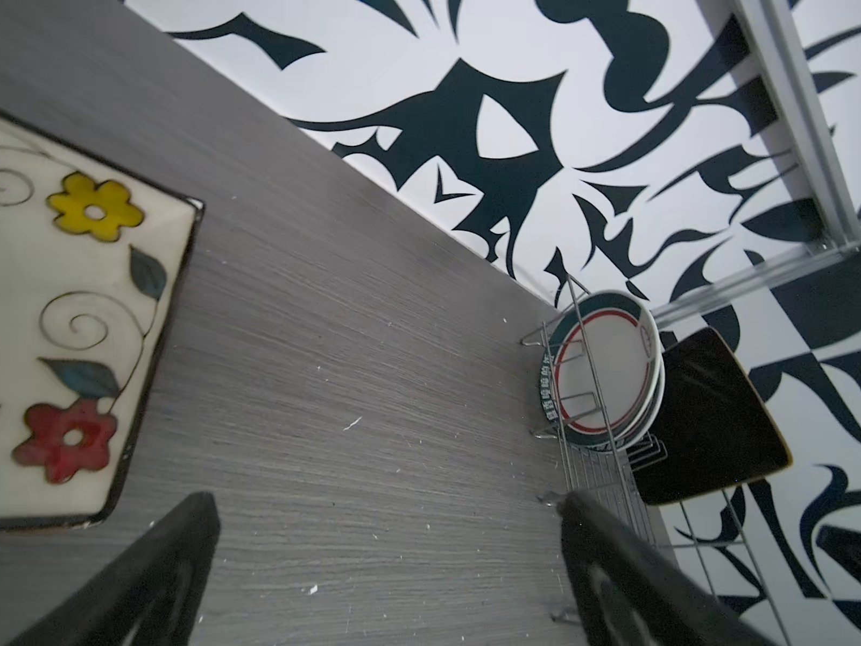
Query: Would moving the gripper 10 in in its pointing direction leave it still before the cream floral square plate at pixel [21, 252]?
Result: No
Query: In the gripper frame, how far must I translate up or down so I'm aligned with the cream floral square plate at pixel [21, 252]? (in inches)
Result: Up: 0.8 in
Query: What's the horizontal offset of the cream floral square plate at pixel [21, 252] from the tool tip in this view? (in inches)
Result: Left: 8.3 in
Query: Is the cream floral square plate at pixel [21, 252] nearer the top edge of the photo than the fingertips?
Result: Yes
